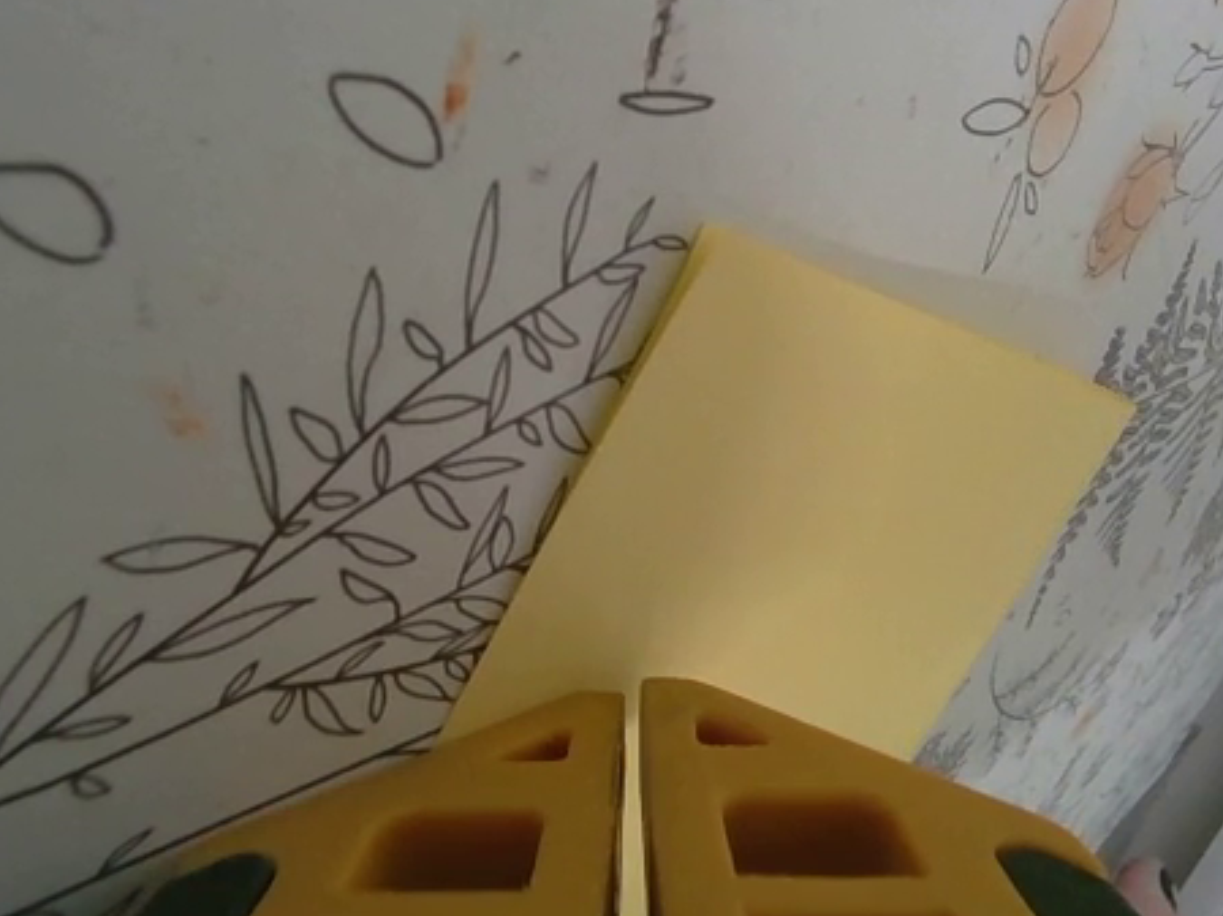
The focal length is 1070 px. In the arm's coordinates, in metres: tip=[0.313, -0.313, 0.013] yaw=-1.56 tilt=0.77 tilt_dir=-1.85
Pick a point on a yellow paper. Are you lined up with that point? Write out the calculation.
Yellow paper: at (830, 479)
Spot straight below the gripper: (611, 715)
Error right in the image ≈ 0.024 m
Error up in the image ≈ 0.016 m
Image right, in the arm's axes = (cos(yaw), sin(yaw)) = (cos(-1.56), sin(-1.56)) = (0.011, -1.000)
Image up, in the arm's axes = (-sin(yaw), cos(yaw)) = (1.000, 0.011)
Move = error right × image right + error up × image up = 0.024 × (0.011, -1.000) + 0.016 × (1.000, 0.011) = (0.016, -0.024) m
Target = tip + move = (0.313, -0.313) + (0.016, -0.024) = (0.329, -0.337) m
Length of the move = √(0.016² + (-0.024)²) = 0.029 m
Lined up (within 0.02 m)? 0.029 ≥ 0.02, so no
